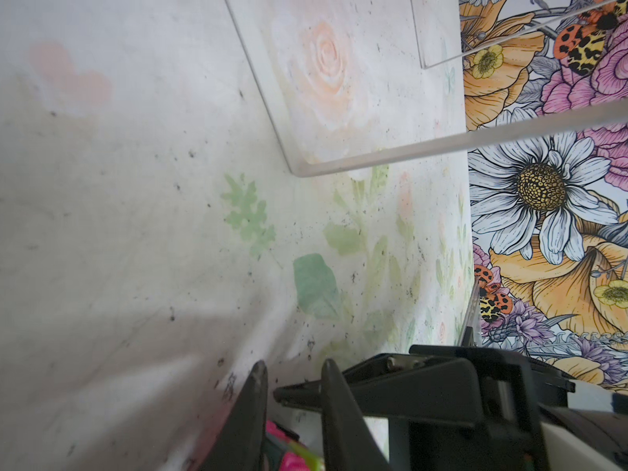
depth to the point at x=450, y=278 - 44.0 cm
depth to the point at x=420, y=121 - 31.7 cm
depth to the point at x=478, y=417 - 10.5 cm
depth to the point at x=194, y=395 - 9.0 cm
